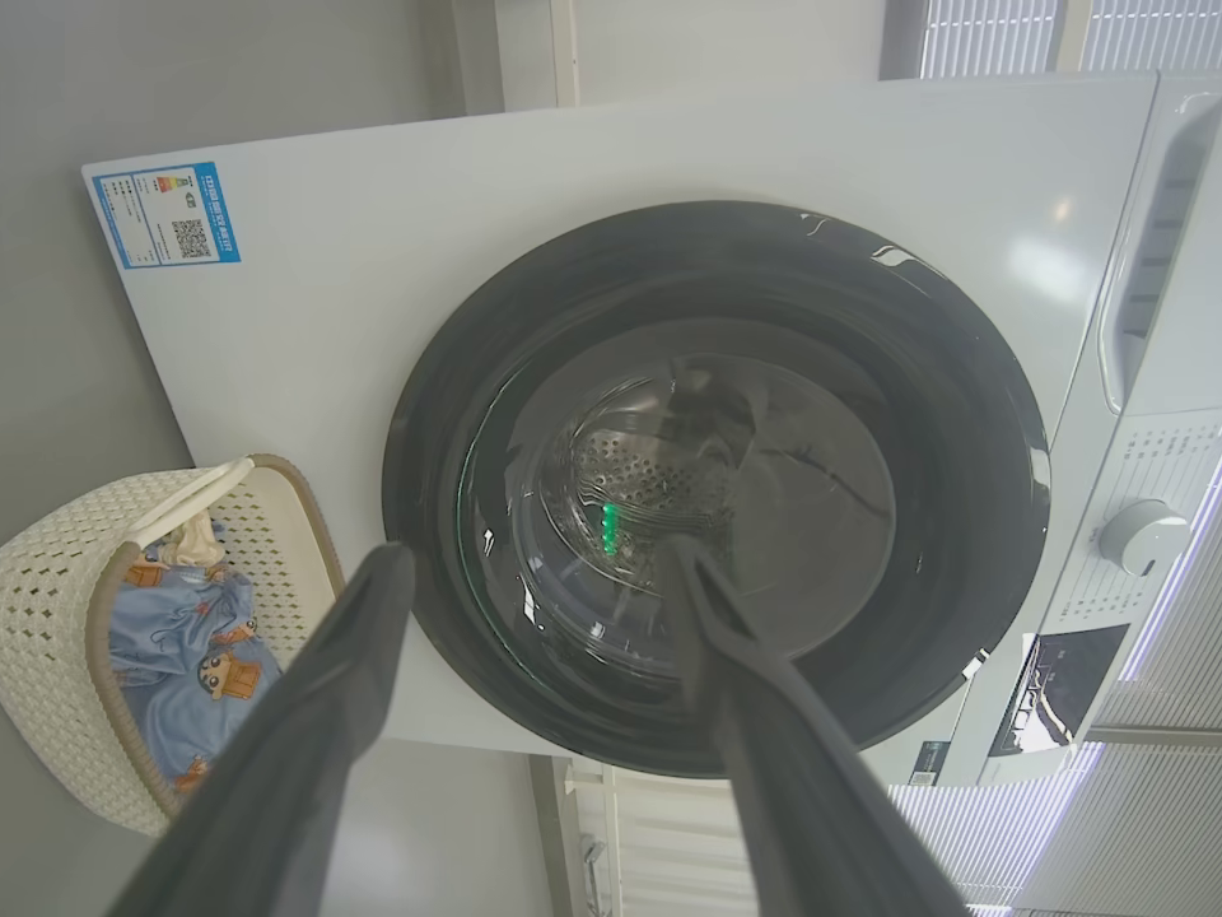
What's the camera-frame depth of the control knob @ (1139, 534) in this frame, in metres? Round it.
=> 0.44 m
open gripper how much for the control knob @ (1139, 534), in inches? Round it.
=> 2 in
